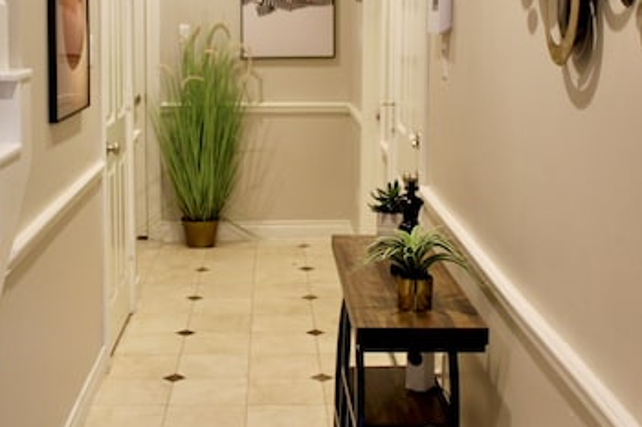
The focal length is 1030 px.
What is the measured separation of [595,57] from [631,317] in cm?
47

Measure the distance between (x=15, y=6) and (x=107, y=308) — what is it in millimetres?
1924

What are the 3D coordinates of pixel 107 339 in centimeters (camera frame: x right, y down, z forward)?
(-91, 54, 437)

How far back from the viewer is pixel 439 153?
3.38 m

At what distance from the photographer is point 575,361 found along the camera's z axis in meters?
1.88

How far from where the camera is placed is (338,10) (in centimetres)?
672

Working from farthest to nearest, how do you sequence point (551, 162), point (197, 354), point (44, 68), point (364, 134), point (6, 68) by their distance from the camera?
point (364, 134), point (197, 354), point (44, 68), point (6, 68), point (551, 162)

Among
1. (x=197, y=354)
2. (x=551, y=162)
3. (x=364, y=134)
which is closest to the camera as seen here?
(x=551, y=162)

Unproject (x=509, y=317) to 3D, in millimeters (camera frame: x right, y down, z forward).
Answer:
(443, 246, 2435)

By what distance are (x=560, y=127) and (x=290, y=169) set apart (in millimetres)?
4973

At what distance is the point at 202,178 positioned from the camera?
6556 mm

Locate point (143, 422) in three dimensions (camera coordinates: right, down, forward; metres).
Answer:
(-0.68, 0.80, 3.94)

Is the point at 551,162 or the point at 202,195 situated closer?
the point at 551,162

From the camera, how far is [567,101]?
1.97 meters

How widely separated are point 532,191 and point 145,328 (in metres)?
3.16

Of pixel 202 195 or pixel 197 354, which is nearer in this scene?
pixel 197 354

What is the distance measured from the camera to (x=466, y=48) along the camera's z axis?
9.57ft

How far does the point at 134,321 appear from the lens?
5135 millimetres

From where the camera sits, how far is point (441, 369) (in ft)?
11.4

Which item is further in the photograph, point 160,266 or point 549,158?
point 160,266

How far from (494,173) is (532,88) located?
0.41 meters

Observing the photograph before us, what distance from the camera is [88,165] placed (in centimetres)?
395

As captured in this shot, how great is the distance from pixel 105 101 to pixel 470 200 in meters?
2.08
